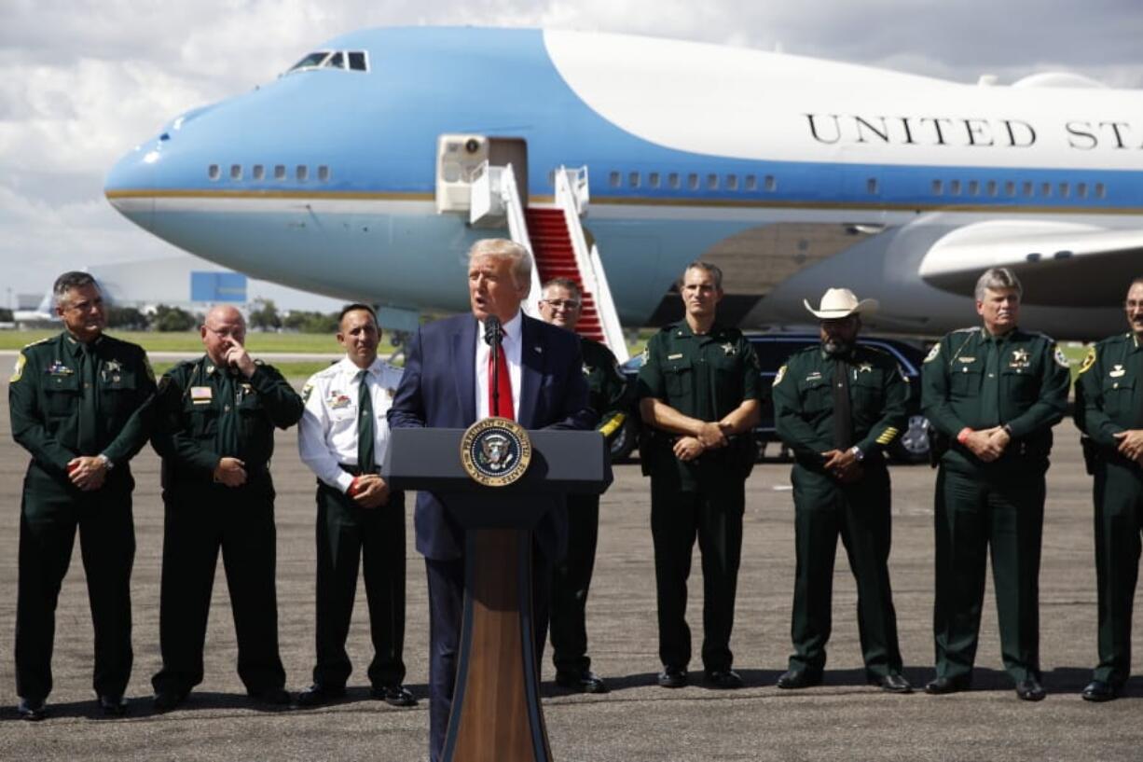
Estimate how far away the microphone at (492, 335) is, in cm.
509.0
